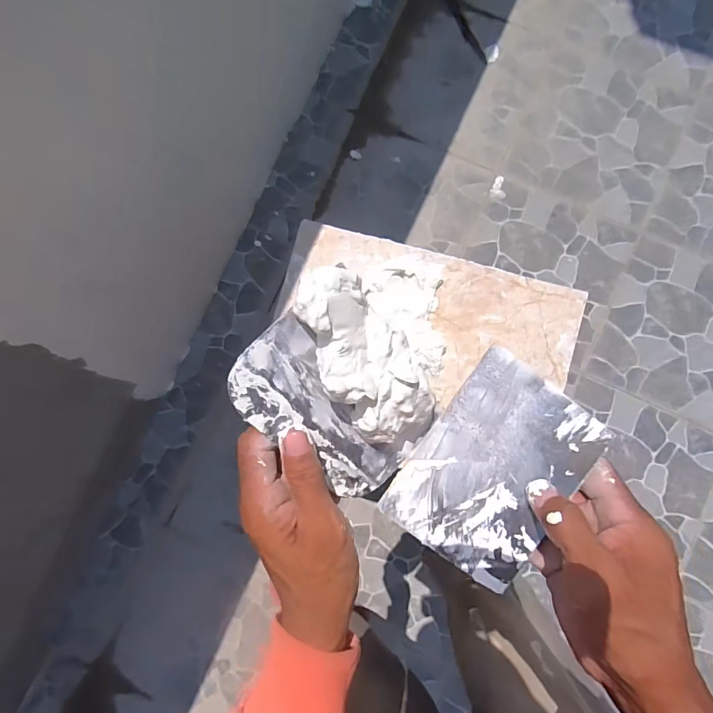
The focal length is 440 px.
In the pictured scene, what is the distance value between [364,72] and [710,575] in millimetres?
1451

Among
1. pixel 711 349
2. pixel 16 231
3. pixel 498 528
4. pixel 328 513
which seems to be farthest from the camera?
pixel 711 349

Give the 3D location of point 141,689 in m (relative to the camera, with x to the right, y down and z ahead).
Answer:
(-0.504, 0.780, 1.027)

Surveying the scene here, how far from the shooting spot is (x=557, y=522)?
237 mm

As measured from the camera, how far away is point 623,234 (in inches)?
41.89

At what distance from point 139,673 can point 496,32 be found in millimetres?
1803

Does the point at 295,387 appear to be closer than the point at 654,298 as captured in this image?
Yes

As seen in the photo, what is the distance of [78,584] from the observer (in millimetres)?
977

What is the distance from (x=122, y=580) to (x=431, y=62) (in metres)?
1.476

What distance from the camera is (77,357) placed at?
2.310 ft

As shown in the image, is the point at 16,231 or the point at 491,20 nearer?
the point at 16,231

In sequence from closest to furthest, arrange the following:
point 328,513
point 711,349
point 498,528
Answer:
point 328,513 → point 498,528 → point 711,349

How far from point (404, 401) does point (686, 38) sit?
1.415 metres

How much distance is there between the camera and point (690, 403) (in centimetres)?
101.5

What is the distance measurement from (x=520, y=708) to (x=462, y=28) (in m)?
1.389

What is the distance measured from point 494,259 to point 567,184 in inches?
10.29

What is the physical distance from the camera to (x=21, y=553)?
0.759 metres

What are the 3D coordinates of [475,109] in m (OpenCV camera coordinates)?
(0.302, -0.627, 1.114)

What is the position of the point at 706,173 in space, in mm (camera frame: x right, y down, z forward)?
(832, -436, 1042)

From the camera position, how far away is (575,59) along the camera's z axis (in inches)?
43.49

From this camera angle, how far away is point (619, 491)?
9.65 inches

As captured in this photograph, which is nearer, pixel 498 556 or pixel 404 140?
pixel 498 556

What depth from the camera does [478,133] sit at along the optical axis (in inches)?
43.85
